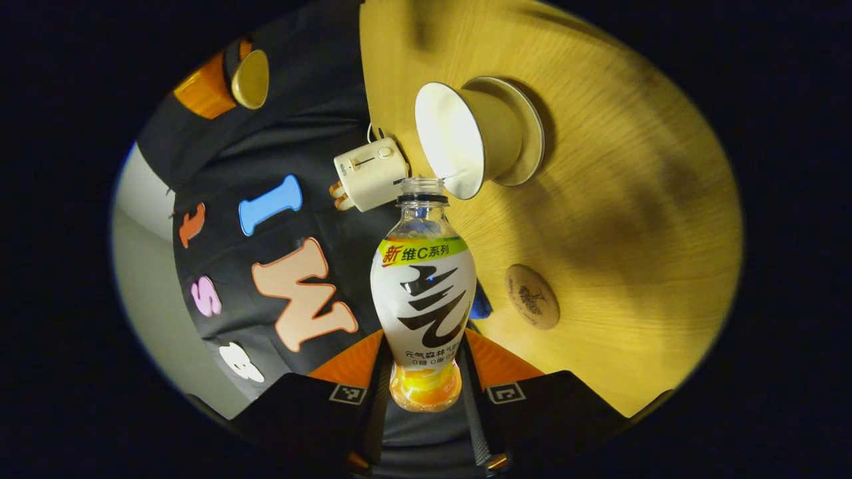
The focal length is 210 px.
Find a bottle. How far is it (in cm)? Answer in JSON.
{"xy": [424, 270], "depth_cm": 9.3}
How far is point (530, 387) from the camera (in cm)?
6.0
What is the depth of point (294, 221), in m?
0.65
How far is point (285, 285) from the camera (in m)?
0.61
